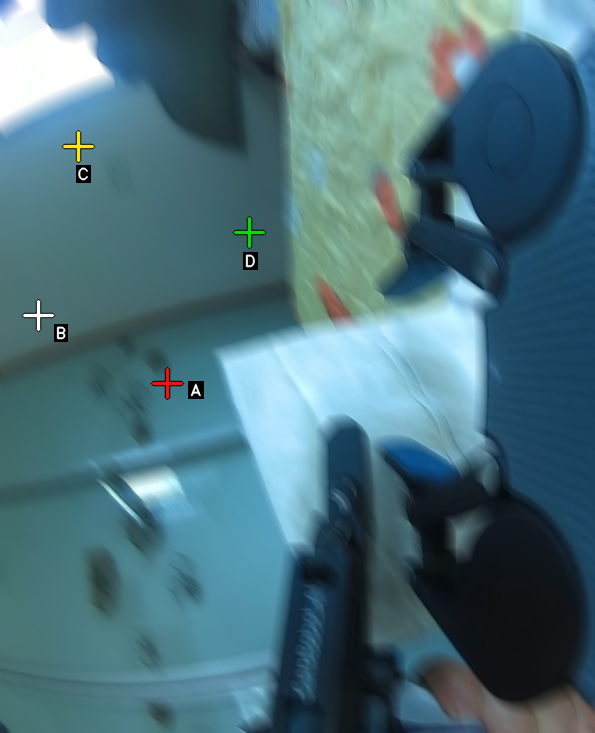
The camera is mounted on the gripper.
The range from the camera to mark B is 129.8cm.
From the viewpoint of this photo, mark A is 126.1cm away.
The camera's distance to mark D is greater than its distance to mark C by 53.9cm.
